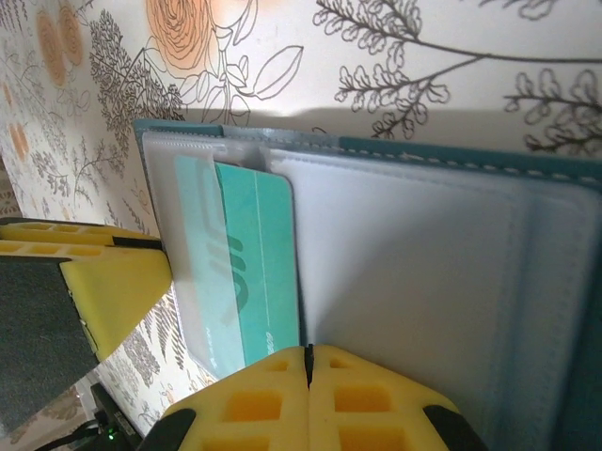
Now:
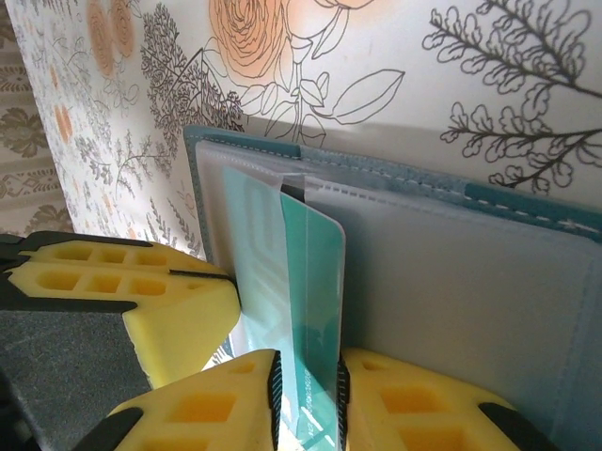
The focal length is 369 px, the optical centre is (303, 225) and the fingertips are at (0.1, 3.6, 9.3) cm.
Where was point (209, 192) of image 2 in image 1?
[155, 178]
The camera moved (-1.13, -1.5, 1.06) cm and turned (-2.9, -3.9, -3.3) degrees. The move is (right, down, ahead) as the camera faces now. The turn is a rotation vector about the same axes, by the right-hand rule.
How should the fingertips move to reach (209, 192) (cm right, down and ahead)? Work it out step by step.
Same point in image 1: (155, 178)
Lens distortion: small
Without the rotation = (155, 178) rotated by (2.9, 3.9, 3.3) degrees = (186, 153)
Shift in y = 153 − 192 = -39 px
Pixels from centre = 153 − 225 = -72 px
Depth = (focal length × move down − pixels from centre × move ahead) ÷ shift = (369 × (-1.5) − (-72) × 1.06) ÷ (-39) = (-553.5 − (-76.32)) ÷ (-39) = -477.18 ÷ (-39) = 12.2 cm
Right of the camera = (x − centre x) × depth ÷ focal length = (209 − 303) × 12.2 ÷ 369 = -3.1 cm
Down from the camera = (y − centre y) × depth ÷ focal length = (192 − 225) × 12.2 ÷ 369 = -1.1 cm
From the fingertips = (right, down, depth) − fingertips = (-3.1, -1.1, 12.2) − (0.1, 3.6, 9.3) = (-3.2, -4.7, 2.9) cm
Between the fingers? no
